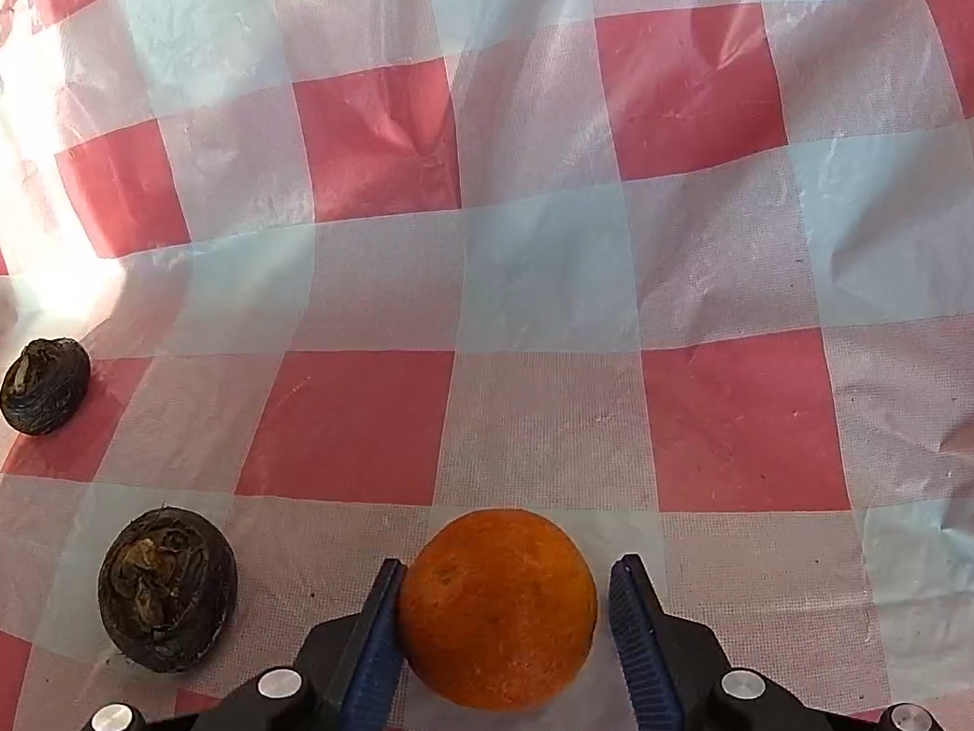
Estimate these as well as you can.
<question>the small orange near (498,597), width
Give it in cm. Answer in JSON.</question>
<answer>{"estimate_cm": 4}</answer>
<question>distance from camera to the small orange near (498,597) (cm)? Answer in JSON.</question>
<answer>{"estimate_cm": 10}</answer>
